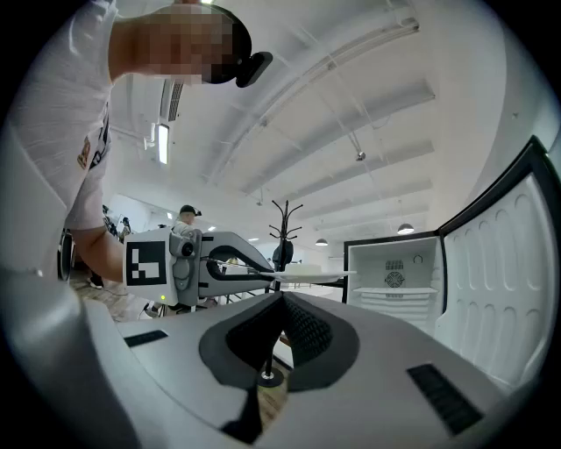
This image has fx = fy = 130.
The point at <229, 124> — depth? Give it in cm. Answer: Roughly 266.4 cm
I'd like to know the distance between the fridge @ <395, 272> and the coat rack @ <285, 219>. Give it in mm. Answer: Roughly 1209 mm
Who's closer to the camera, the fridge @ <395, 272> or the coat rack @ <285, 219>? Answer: The fridge
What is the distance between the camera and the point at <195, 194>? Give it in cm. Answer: Roughly 491.7 cm
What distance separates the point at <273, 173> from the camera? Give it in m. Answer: Roughly 4.424 m
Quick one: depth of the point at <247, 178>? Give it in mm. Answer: Roughly 4802 mm
